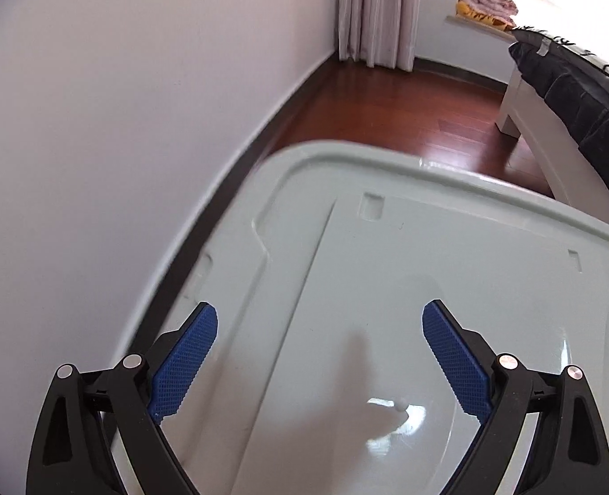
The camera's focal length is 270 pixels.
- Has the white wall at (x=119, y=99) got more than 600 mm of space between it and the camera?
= No.
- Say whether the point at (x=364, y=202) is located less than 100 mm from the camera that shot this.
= No.
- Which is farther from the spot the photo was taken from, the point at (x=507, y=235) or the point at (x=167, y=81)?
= point at (x=167, y=81)
